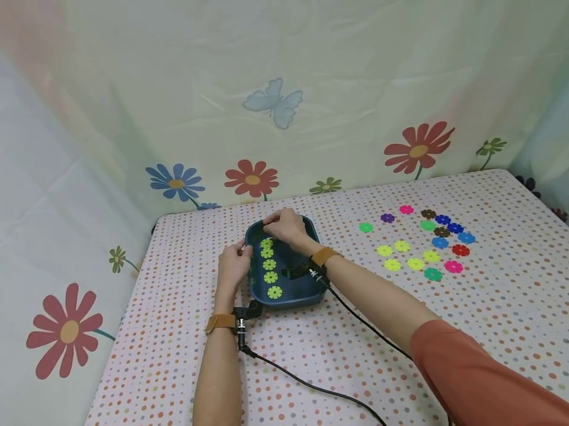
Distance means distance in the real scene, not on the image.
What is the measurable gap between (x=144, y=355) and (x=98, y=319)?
5.15 inches

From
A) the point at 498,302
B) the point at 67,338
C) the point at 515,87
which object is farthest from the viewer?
the point at 515,87

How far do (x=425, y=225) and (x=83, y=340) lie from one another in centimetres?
79.0

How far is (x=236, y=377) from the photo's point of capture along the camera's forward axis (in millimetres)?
451

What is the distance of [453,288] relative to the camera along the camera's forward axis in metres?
0.580

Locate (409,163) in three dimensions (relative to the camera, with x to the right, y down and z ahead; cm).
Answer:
(32.4, -14.5, 76.2)

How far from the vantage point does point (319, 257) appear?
496mm

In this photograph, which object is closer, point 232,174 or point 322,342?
point 322,342

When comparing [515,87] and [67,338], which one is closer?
[67,338]

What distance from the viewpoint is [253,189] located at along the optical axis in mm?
807

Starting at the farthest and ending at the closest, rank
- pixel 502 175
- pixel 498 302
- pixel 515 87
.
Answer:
pixel 502 175 → pixel 515 87 → pixel 498 302

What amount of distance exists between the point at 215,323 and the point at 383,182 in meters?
0.608

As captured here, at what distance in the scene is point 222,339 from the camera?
0.472m

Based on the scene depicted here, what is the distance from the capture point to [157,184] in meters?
0.771

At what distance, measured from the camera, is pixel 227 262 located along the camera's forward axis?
576 mm

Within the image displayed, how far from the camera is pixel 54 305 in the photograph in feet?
1.555

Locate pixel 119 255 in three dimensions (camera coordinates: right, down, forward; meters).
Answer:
(-0.411, 0.117, 0.673)

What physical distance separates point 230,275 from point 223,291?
0.122ft

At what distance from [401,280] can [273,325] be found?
286 mm

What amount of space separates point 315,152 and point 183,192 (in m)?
0.391

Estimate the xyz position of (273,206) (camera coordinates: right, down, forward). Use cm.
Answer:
(-3.2, -2.3, 83.6)

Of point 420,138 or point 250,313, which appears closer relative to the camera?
point 250,313

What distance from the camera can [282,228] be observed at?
0.574m
